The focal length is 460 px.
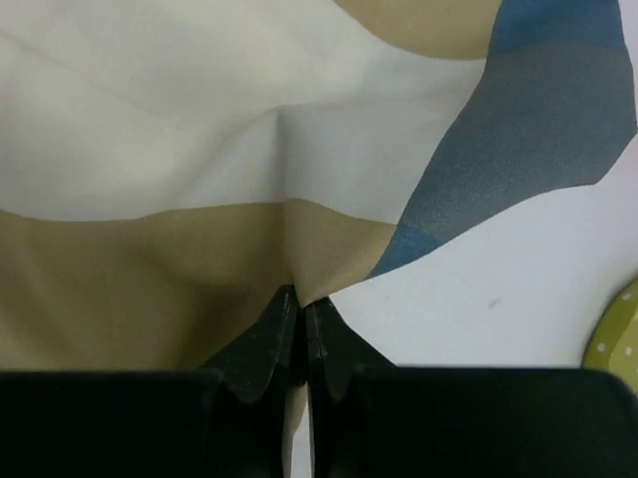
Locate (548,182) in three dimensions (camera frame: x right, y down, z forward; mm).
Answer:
(147, -36, 301)

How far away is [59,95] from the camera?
155 mm

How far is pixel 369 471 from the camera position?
3.0 centimetres

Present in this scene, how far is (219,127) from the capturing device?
0.19 metres

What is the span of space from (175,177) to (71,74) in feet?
0.17

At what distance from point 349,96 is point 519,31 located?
0.12 m

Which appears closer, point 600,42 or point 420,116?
point 420,116

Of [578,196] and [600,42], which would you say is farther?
[578,196]

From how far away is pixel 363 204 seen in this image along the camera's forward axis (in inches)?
8.83

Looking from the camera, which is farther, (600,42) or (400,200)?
(600,42)

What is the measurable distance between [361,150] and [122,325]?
0.13m

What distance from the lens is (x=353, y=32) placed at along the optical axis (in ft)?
0.70

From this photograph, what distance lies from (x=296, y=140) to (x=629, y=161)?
314 mm

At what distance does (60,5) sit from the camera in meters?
0.15

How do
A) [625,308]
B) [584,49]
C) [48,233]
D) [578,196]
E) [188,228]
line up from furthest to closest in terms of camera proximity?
[625,308] > [578,196] > [584,49] > [188,228] > [48,233]

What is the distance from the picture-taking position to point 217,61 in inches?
7.16

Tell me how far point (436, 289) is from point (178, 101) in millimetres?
181

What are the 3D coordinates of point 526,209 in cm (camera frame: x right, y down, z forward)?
(13.9, -2.0, 31.5)

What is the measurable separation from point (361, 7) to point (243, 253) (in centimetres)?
12.6

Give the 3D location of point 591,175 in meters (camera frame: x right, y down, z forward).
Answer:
(0.196, -0.046, 0.338)

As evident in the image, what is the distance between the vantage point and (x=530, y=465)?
0.03 metres

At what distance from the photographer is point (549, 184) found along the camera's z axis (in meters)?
0.31

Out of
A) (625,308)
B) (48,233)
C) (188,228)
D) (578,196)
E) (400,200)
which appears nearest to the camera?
(48,233)
